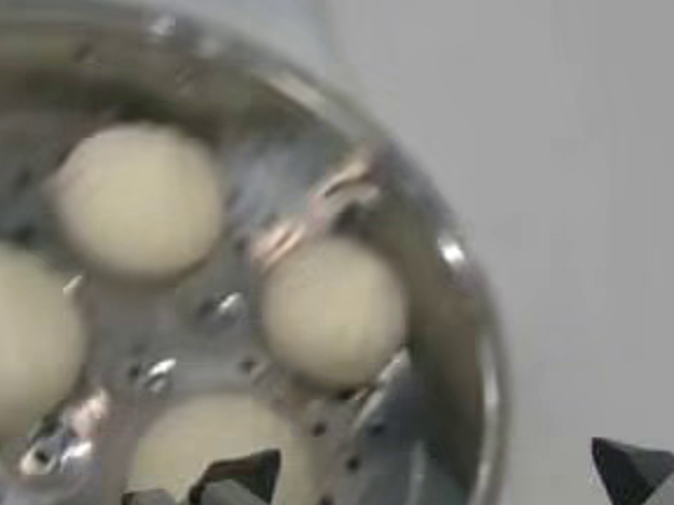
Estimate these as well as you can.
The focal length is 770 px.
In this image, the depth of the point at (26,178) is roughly 38.0 cm.
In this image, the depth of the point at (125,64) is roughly 38.3 cm.
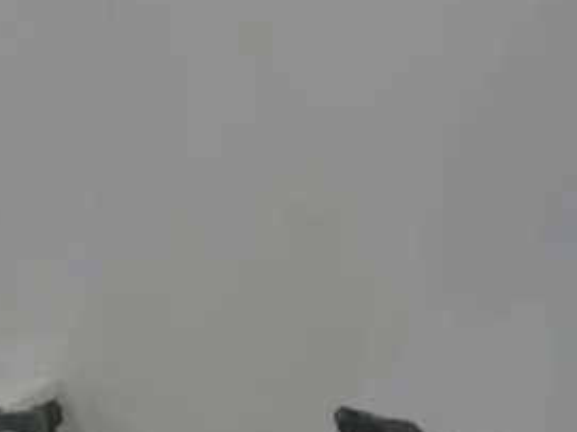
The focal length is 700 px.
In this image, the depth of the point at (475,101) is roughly 68.7 cm.
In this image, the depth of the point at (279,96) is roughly 71.0 cm.
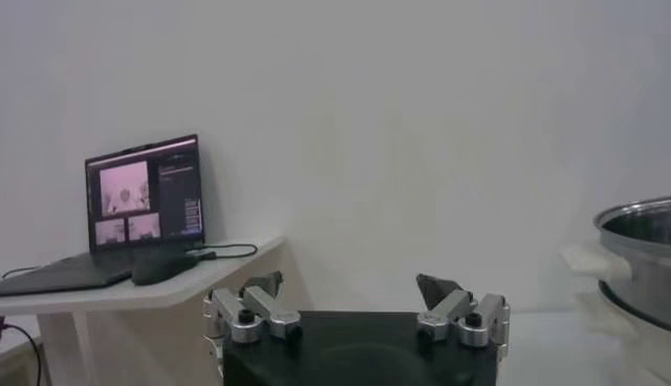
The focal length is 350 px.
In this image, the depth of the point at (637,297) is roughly 31.9 cm.
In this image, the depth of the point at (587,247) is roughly 37.9 cm.
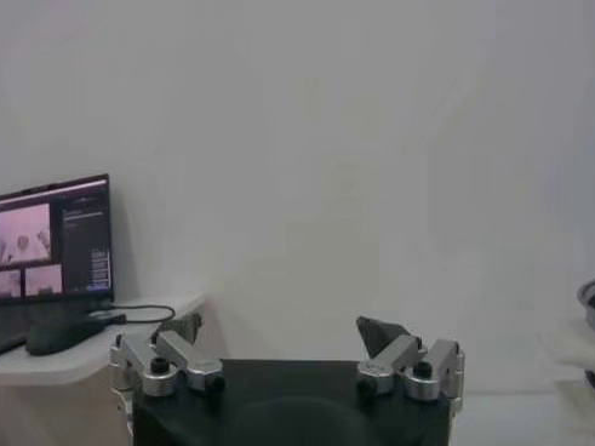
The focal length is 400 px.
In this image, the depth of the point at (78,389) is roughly 84.3 cm.
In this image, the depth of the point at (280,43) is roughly 71.8 cm.
